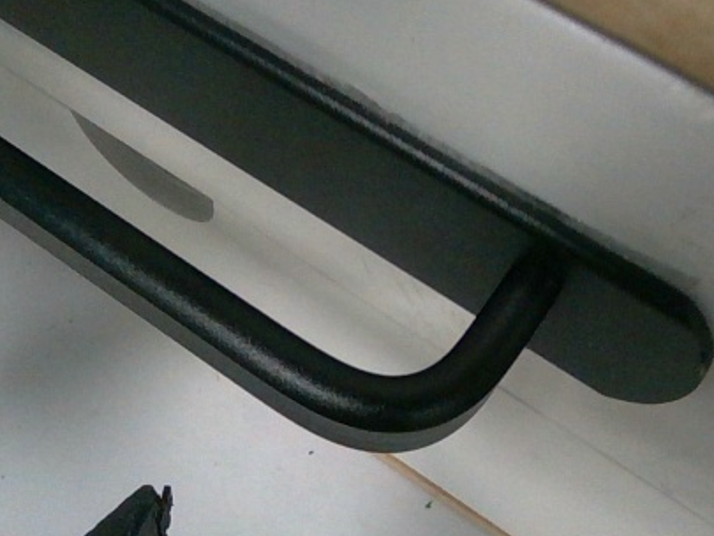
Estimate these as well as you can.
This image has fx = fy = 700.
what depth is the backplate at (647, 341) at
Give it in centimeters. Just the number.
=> 8.1
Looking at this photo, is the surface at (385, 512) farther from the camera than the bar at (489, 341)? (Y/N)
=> Y
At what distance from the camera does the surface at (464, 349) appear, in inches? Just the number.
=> 3.1
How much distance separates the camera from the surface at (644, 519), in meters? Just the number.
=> 0.138
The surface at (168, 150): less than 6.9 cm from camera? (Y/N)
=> N
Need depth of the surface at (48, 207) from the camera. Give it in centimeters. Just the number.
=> 9.2
